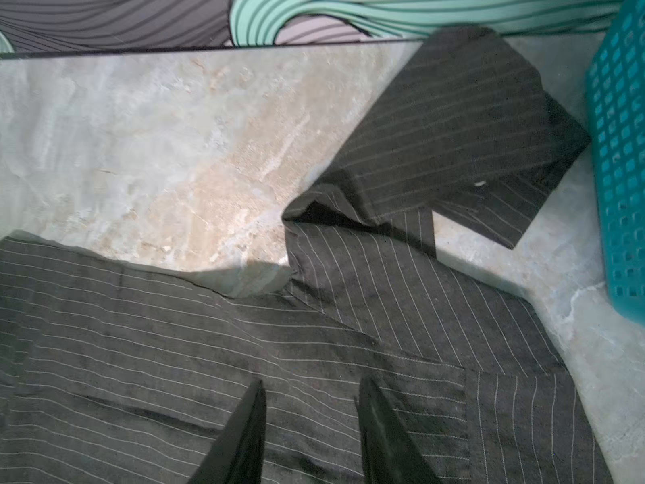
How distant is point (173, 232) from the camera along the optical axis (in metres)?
0.268

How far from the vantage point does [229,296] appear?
250 millimetres

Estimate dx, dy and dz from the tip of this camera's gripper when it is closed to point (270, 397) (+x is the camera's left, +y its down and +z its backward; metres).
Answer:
(0.039, 0.075, -0.138)

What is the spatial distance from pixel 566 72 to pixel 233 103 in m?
0.306

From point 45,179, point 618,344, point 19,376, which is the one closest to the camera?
point 618,344

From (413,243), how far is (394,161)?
0.222ft

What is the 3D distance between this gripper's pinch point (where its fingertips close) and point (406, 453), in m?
0.036

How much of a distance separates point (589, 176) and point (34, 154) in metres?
0.567

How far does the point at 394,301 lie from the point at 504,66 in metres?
0.191

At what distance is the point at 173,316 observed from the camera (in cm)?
25.4

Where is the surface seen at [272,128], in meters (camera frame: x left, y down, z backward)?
(0.051, -0.107, -0.271)

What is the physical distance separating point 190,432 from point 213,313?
9.8 cm

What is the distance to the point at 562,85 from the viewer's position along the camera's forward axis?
24.3 centimetres

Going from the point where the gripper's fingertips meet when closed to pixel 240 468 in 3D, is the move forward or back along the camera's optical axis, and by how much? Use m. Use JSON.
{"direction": "back", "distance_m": 0.033}

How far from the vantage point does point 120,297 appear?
0.868 ft

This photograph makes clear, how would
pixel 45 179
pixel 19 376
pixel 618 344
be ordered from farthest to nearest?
pixel 45 179 > pixel 19 376 > pixel 618 344

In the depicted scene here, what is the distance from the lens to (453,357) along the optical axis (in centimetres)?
22.1

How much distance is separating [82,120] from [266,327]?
319mm

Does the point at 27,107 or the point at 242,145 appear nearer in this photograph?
the point at 242,145

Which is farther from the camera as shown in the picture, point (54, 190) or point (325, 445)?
point (54, 190)

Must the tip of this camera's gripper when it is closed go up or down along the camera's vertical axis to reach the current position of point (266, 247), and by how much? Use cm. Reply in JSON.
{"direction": "up", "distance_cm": 4.5}

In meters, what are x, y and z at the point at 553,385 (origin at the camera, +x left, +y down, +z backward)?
(-0.169, 0.099, -0.211)

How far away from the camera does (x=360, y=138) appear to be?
0.250m

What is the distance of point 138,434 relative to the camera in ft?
0.794

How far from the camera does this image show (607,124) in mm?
208

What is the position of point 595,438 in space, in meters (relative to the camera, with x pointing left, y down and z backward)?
(-0.192, 0.130, -0.204)
